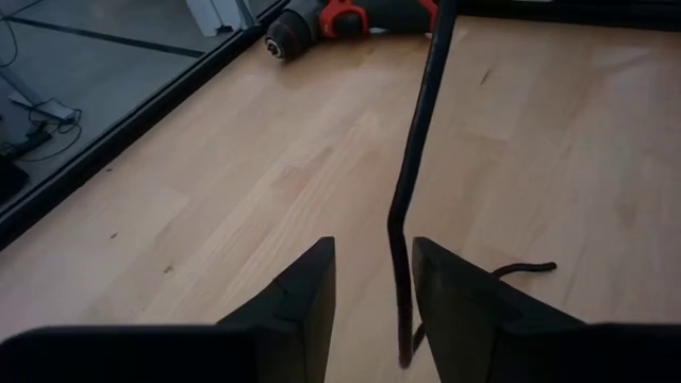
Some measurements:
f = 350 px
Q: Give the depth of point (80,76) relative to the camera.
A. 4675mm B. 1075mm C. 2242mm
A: C. 2242mm
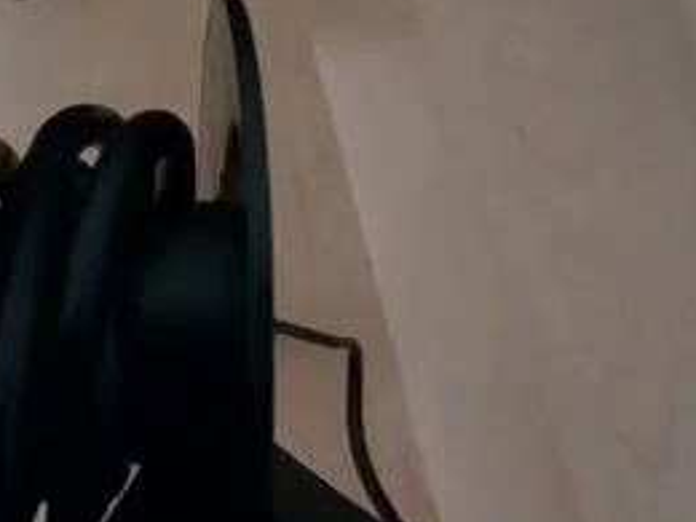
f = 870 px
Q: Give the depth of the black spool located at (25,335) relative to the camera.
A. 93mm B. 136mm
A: A. 93mm
